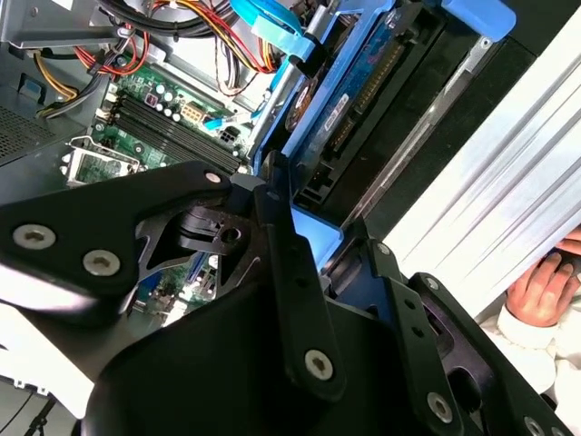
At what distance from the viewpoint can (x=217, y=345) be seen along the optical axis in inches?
2.61

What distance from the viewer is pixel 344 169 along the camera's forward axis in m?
0.133

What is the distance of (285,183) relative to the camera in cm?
12.8

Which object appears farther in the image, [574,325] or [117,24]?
[574,325]

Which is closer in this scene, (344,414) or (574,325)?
(344,414)

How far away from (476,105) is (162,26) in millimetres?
235

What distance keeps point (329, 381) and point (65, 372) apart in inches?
1.77

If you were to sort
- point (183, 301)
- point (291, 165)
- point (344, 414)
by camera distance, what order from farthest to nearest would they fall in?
point (183, 301) > point (291, 165) > point (344, 414)

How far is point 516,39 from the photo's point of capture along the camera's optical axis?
0.172 metres

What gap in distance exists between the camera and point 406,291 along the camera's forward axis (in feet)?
0.323

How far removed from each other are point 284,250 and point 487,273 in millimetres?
432

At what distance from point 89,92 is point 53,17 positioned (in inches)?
4.69

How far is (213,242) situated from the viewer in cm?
10.7

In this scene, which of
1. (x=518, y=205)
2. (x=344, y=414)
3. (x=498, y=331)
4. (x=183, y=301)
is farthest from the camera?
(x=498, y=331)

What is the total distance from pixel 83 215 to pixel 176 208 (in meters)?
0.023

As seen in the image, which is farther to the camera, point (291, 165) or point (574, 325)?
point (574, 325)

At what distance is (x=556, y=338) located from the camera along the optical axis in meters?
0.672

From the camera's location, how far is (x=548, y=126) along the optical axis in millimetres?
358

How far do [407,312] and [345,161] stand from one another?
0.062 m

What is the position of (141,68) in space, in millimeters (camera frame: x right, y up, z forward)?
(-142, 142, 342)

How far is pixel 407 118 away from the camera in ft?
0.408

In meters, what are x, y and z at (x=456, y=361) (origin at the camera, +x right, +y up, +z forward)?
(0.047, -0.041, 0.100)

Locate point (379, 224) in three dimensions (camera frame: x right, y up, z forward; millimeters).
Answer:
(56, -5, 224)
